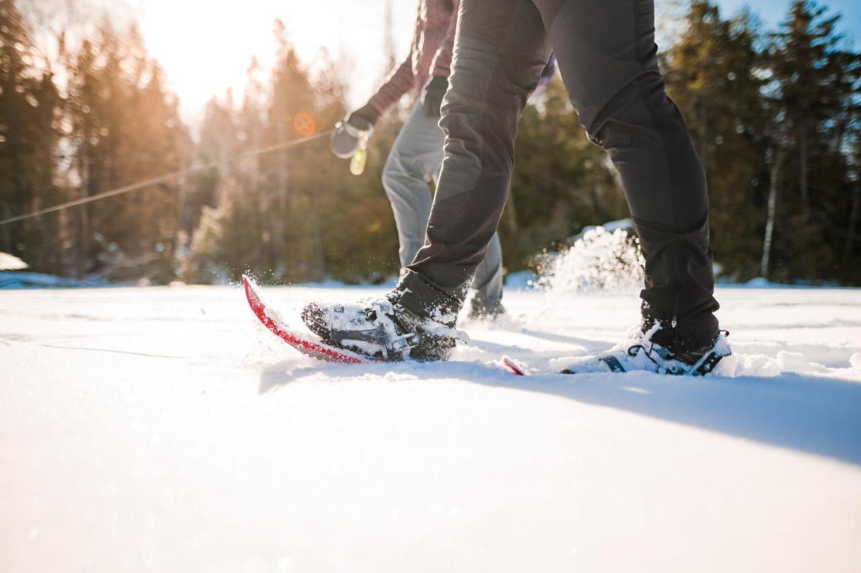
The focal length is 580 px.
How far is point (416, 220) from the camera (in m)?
1.937
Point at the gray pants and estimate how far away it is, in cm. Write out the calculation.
Pixel: (417, 196)
Edge pixels: (398, 134), (484, 299)
Apparent size = √((484 - 398)² + (299 - 134)²) = 186 px
Physical size ≈ 62.9 cm
Depth = focal length × physical size / apparent size = 580 × 62.9 / 186 = 196.1 cm
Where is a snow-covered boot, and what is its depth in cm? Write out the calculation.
Pixel: (657, 353)
Edge pixels: (562, 370), (731, 350)
Apparent size = √((731 - 562)² + (370 - 350)²) = 170 px
Physical size ≈ 31.5 cm
Depth = focal length × physical size / apparent size = 580 × 31.5 / 170 = 107.5 cm
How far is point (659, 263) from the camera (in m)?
1.069
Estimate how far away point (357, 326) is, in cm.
119.2
